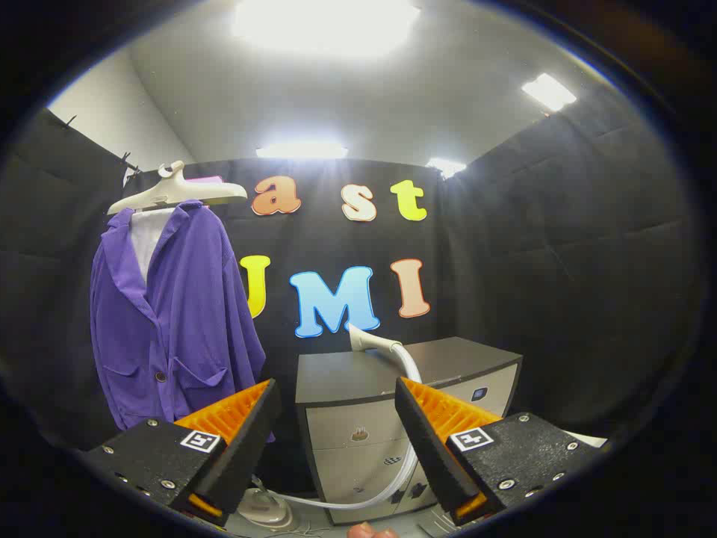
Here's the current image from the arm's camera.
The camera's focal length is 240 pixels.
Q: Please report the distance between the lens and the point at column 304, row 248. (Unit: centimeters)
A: 101
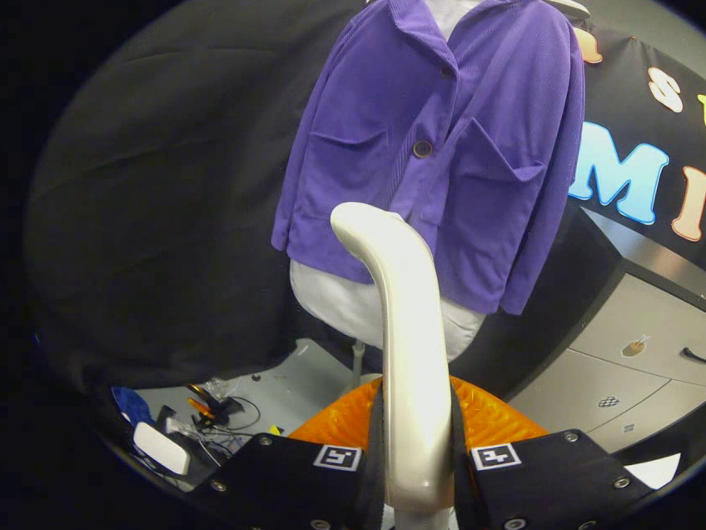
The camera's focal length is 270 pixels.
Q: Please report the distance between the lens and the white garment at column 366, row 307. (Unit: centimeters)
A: 39
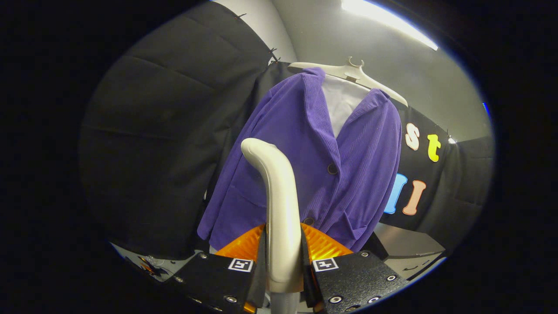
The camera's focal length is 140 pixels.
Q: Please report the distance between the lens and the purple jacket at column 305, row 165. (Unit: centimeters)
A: 27
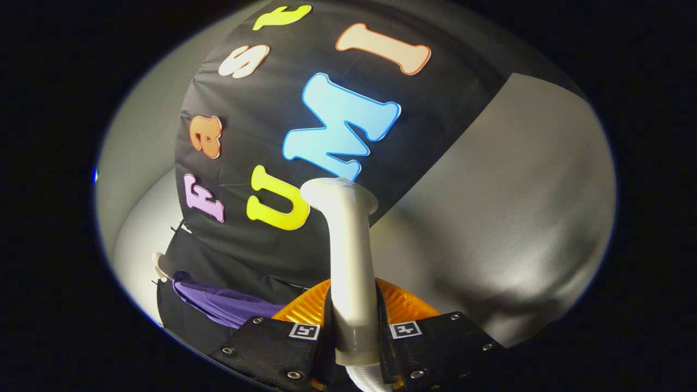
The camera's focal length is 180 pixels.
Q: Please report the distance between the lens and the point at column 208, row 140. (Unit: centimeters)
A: 55
